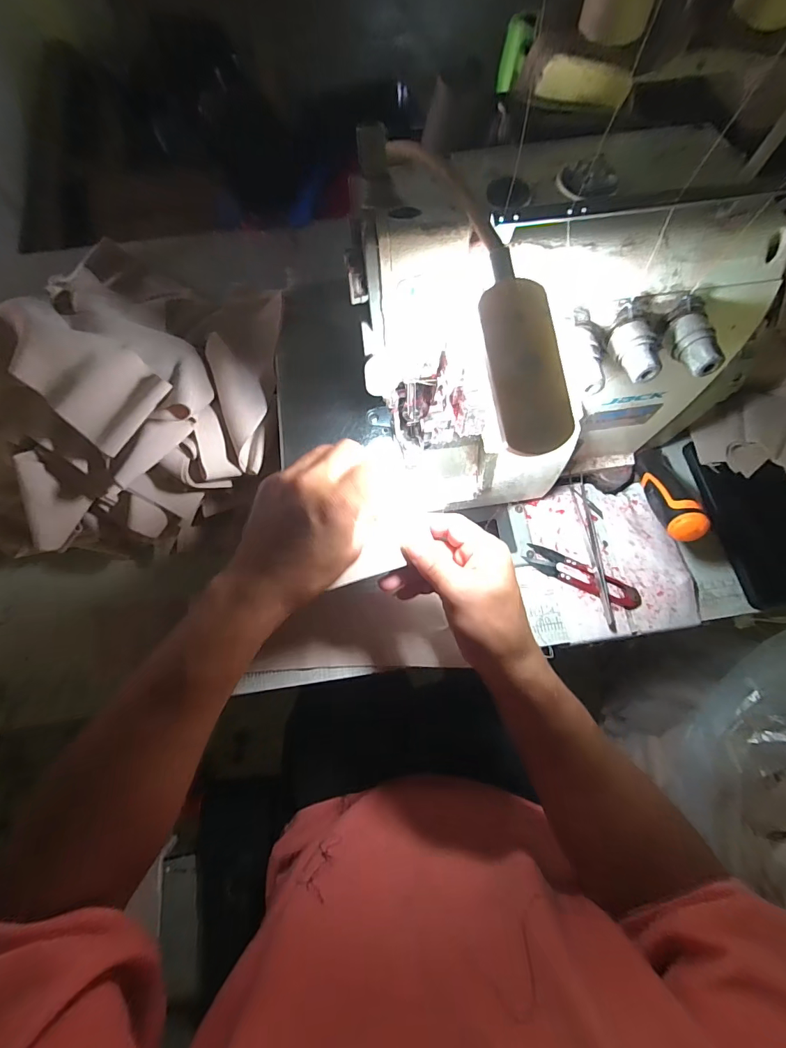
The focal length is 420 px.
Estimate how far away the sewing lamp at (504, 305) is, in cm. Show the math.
Edge pixels: (417, 143), (547, 453)
True size parallel to the image plane ≈ 16.2 cm
Size in pixels = sqrt((547 - 417)^2 + (453 - 143)^2) = 336 px
Depth = focal length * true size / size in pixels = 420 * 16.2 / 336 = 20.2 cm
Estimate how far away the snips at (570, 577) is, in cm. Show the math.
Edge pixels: (526, 552), (641, 604)
True size parallel to the image plane ≈ 11.5 cm
Size in pixels = sqrt((641 - 526)^2 + (604 - 552)^2) = 126 px
Depth = focal length * true size / size in pixels = 420 * 11.5 / 126 = 38.3 cm
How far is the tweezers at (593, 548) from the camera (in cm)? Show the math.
Edge pixels: (577, 484), (616, 633)
True size parallel to the image plane ≈ 14.1 cm
Size in pixels = sqrt((616 - 577)^2 + (633 - 484)^2) = 154 px
Depth = focal length * true size / size in pixels = 420 * 14.1 / 154 = 38.5 cm
